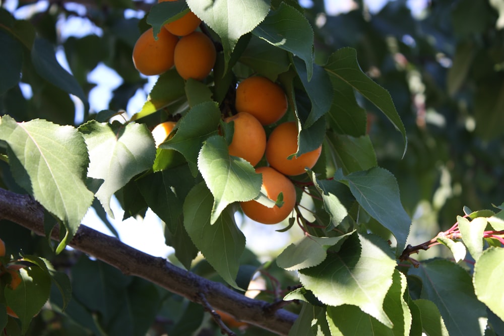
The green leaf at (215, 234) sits 61cm from the camera.
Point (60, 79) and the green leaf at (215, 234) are 29cm apart.
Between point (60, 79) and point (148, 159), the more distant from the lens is point (60, 79).
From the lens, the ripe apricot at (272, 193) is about 62cm away.
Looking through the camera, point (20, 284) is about 64cm away.
